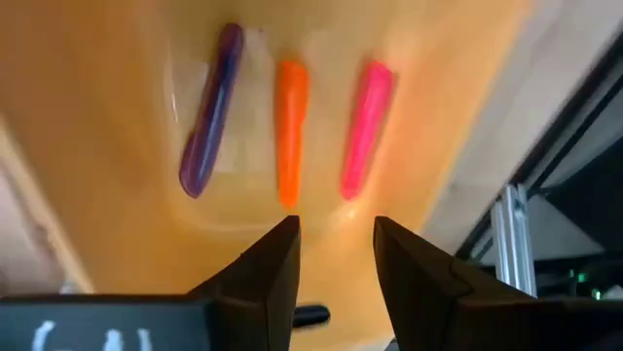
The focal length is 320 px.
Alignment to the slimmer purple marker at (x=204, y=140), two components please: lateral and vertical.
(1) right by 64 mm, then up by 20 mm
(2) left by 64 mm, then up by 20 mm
(2)
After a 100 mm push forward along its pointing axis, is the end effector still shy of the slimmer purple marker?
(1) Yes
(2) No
(2)
